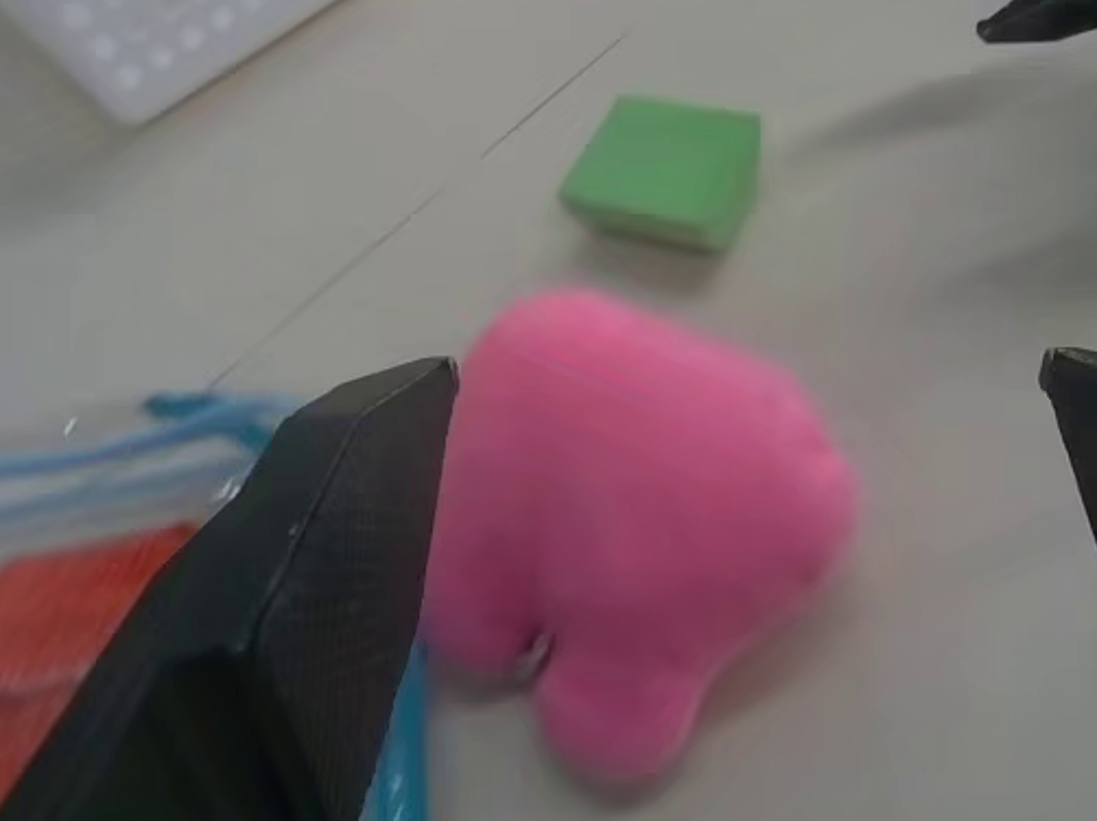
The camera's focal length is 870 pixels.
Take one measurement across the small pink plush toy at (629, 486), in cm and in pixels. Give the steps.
Actual size: about 10.1 cm
Edge pixels: (476, 672), (740, 352)
Size in the image = sqrt((740 - 476)^2 + (672 - 352)^2) = 415 px
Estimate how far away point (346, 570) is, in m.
0.068
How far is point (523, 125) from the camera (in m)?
0.344
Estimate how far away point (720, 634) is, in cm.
18.5
